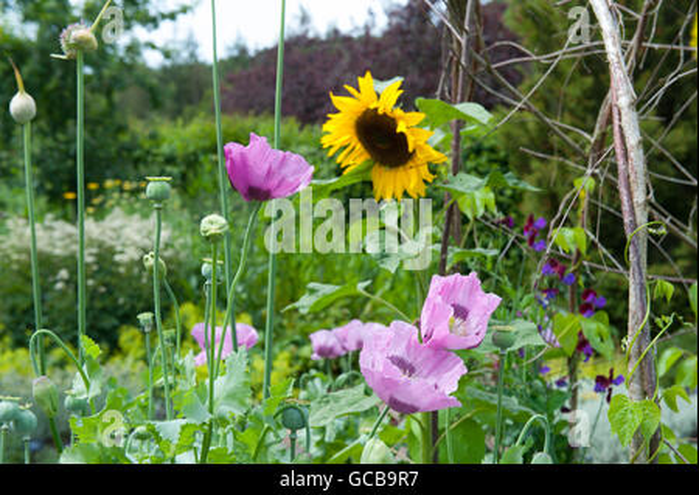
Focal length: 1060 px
Is the green leaf at 325,295 nearer the camera than the purple poppy flower at 410,371 is?

No

Length of the straight line joining the purple poppy flower at 410,371 and the green leaf at 325,295? Give it in millimetres.

Approx. 494 mm

How far back from the lens is the point at 330,137? Give it in millimetres.

Approx. 1270 mm

depth of the thin green stalk at 79,202
Give it in millimetres.

Approx. 976 mm

I need to know which is nearer the camera, the point at 78,396 or the yellow sunflower.

The point at 78,396

Which is the closer of the two, the point at 410,154 or the point at 246,151?

The point at 246,151

